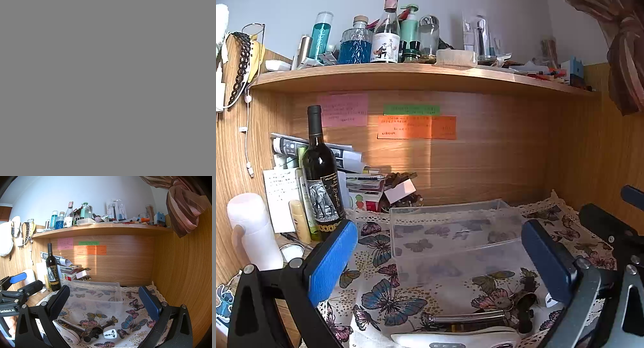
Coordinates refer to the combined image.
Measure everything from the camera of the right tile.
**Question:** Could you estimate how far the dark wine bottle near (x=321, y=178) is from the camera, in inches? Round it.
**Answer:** 13 in

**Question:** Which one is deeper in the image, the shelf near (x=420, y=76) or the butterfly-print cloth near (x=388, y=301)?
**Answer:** The shelf

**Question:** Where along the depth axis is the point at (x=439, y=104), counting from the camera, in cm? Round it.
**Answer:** 49 cm

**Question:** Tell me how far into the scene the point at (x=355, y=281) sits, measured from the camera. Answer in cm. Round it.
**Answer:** 28 cm

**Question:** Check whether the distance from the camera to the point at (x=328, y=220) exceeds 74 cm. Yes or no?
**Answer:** No

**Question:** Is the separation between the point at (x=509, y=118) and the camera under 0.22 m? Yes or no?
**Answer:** No

